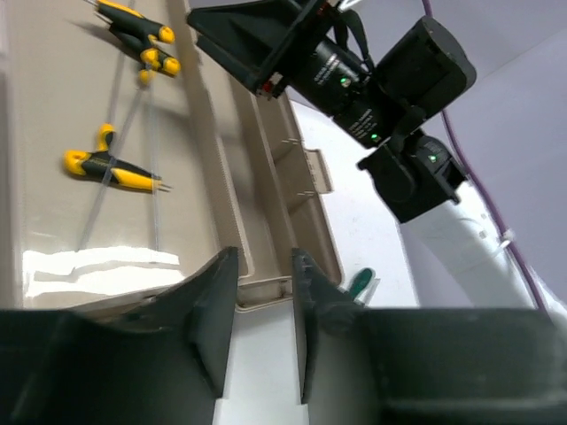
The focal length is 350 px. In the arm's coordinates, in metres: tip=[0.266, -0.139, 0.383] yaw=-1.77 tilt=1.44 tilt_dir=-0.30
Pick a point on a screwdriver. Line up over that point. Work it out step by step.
Screwdriver: at (130, 21)
Going straight down, the gripper lands at: (135, 325)
Error right in the image: about -0.076 m
Error up in the image: about 0.277 m
Image right, in the arm's axes = (cos(yaw), sin(yaw)) = (cos(-1.77), sin(-1.77)) = (-0.198, -0.980)
Image up, in the arm's axes = (-sin(yaw), cos(yaw)) = (0.980, -0.198)
Move = error right * image right + error up * image up = -0.076 * (-0.198, -0.980) + 0.277 * (0.980, -0.198) = (0.287, 0.020) m
Target = tip + move = (0.266, -0.139) + (0.287, 0.020) = (0.553, -0.119) m
Length of the move = sqrt(0.287^2 + 0.020^2) = 0.288 m
Already lined up (within 0.02 m)? 0.288 >= 0.02, so no
